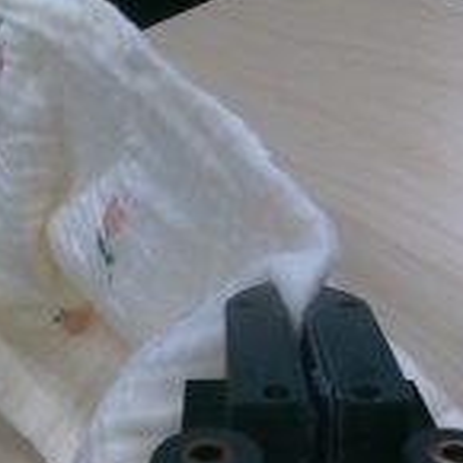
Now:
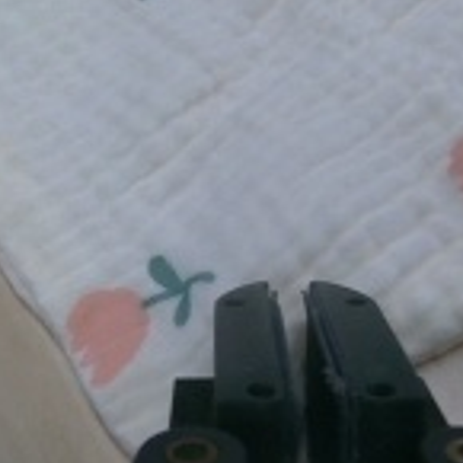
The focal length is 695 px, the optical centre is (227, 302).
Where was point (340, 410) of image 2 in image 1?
on the gripper
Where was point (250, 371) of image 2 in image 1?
on the gripper
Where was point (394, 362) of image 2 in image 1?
on the gripper
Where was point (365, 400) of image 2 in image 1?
on the gripper
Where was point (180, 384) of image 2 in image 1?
on the gripper
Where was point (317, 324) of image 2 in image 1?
on the gripper
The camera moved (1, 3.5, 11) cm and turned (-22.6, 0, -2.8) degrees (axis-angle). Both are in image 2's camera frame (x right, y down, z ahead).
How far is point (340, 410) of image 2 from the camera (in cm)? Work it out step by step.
Same point in image 1: it moves with the camera, so can't triangulate
Depth: about 7.7 cm
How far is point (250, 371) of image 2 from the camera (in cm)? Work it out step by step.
Same point in image 1: it moves with the camera, so can't triangulate
Depth: about 8.0 cm
